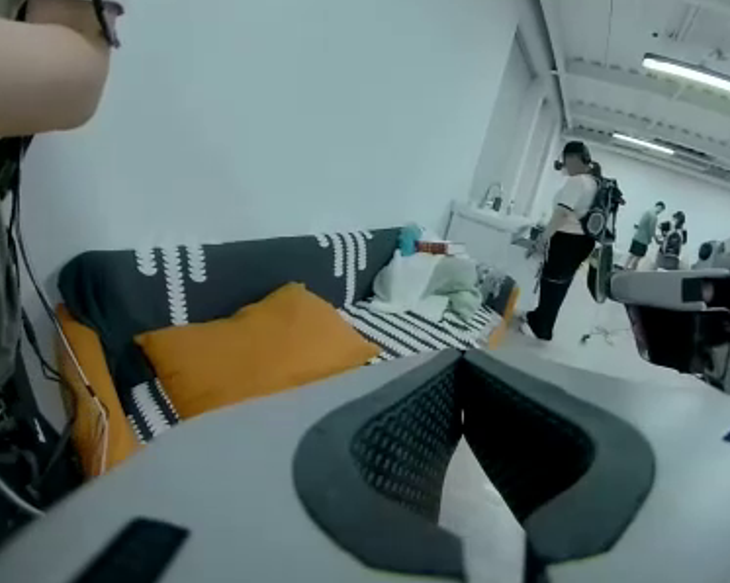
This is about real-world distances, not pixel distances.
From pixel (709,247), how far is pixel (676,310)? about 9.8 cm
If I'm looking through this camera, how far away is pixel (674,196)? about 273.8 cm
Depth reading at pixel (676,310)? about 15.4 cm
From where this photo was taken, how far away is pixel (400,87)? about 101.4 cm
Find the distance between pixel (202,157) and the camera. about 69.4 cm
For this image, determine the depth of pixel (709,247). about 16.0 cm
Judge whether pixel (231,92) lies more than 30 cm away from the camera. yep
